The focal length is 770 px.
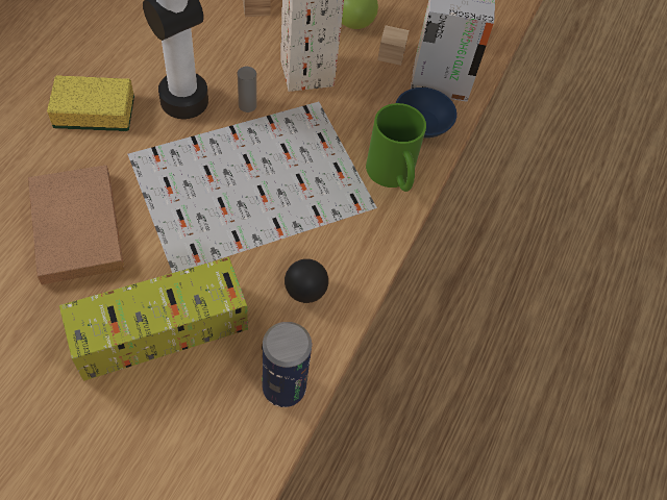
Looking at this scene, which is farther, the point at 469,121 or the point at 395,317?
the point at 395,317

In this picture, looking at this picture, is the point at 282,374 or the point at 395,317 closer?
the point at 282,374

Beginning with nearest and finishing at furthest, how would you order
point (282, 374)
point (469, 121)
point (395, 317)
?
point (282, 374) < point (469, 121) < point (395, 317)

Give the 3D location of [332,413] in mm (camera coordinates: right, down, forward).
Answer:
(-1, 390, 1833)

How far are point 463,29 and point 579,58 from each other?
1.61 meters

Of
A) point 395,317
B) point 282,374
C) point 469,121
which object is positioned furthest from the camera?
point 395,317

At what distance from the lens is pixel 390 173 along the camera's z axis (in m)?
1.07

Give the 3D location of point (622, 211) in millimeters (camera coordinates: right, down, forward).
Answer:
(837, -110, 2213)

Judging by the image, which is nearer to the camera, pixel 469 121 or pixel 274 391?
pixel 274 391

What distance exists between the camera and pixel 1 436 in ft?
2.88

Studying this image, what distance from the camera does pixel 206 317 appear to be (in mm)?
899

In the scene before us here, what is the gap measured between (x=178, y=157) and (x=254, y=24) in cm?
29.5

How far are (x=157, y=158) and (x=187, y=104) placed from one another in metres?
0.09

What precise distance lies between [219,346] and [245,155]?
0.985 feet

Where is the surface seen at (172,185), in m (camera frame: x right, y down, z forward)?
(-0.225, -0.089, 1.073)

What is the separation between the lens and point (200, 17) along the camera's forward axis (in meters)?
1.00

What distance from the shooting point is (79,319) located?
2.904 ft

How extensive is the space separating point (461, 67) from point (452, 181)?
1094 mm

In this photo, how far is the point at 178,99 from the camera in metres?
1.11

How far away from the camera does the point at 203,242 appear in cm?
103.0

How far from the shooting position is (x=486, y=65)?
124.5 cm

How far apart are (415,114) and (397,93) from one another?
0.15 m

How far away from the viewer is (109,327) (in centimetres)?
88.3
